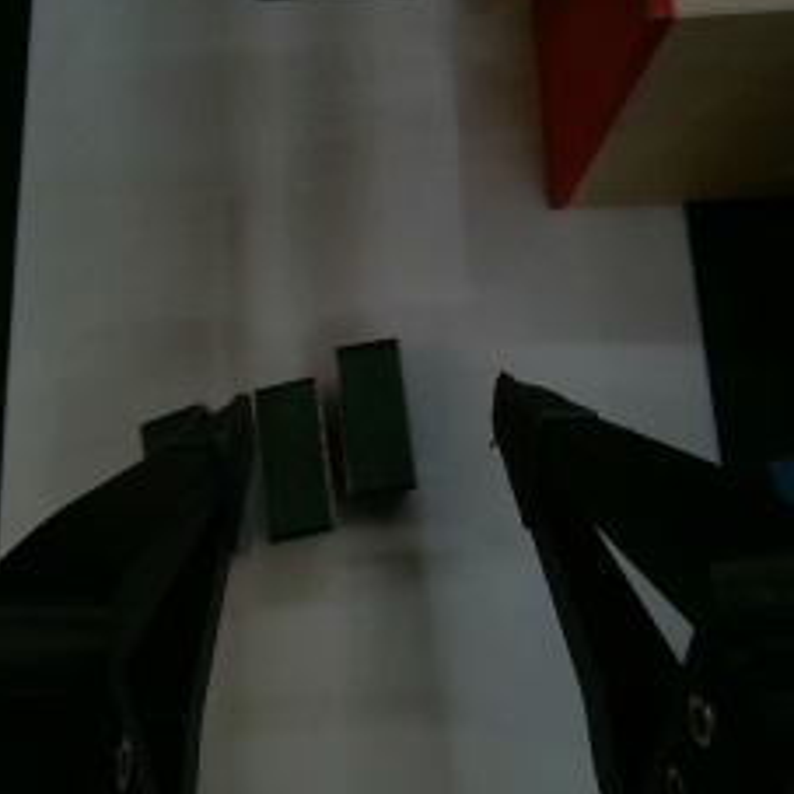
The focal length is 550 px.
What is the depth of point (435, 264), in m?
0.218
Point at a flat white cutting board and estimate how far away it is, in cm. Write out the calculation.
Position in the image: (148, 117)
Endpoints: (12, 349), (701, 349)
Span in the image = 701 - 12 = 689 px
Real span ≈ 27.1 cm
Depth = focal length * real span / span in the image = 550 * 27.1 / 689 = 21.6 cm
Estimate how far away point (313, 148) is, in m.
0.227
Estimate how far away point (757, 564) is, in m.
0.072
